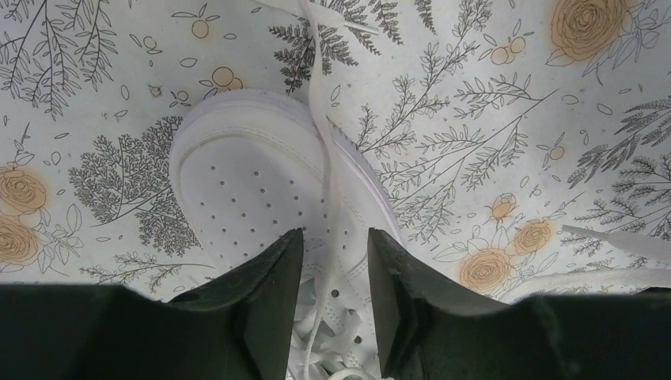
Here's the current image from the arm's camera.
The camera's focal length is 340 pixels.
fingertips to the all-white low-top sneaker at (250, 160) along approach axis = 0.022 m
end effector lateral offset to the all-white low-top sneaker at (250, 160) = left by 0.035 m
